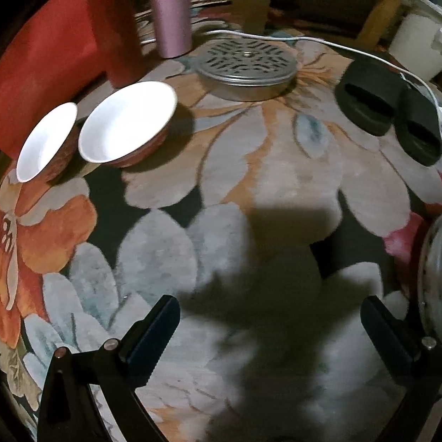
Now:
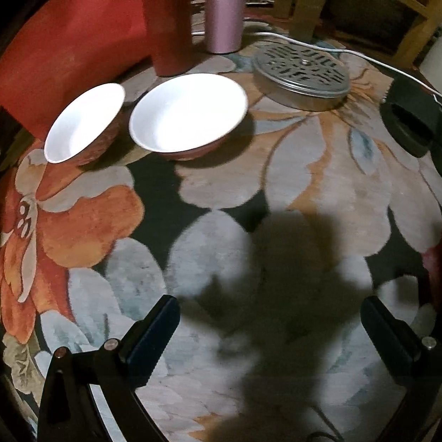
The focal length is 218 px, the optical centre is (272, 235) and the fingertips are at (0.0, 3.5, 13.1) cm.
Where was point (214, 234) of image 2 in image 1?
[153, 233]
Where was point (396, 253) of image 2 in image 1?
[351, 239]
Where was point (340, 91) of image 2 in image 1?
[282, 77]
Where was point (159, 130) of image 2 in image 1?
[107, 141]
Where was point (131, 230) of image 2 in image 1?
[88, 235]
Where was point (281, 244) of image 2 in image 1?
[215, 237]
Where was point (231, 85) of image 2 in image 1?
[163, 89]
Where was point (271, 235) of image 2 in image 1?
[206, 229]
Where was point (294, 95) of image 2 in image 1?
[234, 88]
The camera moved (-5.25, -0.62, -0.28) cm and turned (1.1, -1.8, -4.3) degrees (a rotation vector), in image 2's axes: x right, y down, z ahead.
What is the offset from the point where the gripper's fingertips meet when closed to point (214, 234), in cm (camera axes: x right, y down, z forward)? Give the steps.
In image 1: (153, 233)
Lens distortion: too large to triangulate
Estimated depth ≈ 18.6 cm
Right of the camera ≈ -5.1 cm
Down from the camera ≈ -0.1 cm
Offset = (right, down, depth) - fingertips = (-5.1, -0.1, 18.6) - (0.0, 3.5, 13.1) = (-5.1, -3.6, 5.5) cm
Between the fingers? no
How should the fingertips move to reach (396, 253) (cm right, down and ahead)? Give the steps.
In image 1: (351, 239)
Lens distortion: too large to triangulate
Estimated depth ≈ 21.5 cm
Right of the camera ≈ 13.9 cm
Down from the camera ≈ 2.0 cm
Offset = (right, down, depth) - fingertips = (13.9, 2.0, 21.5) - (0.0, 3.5, 13.1) = (13.9, -1.5, 8.4) cm
Between the fingers? no
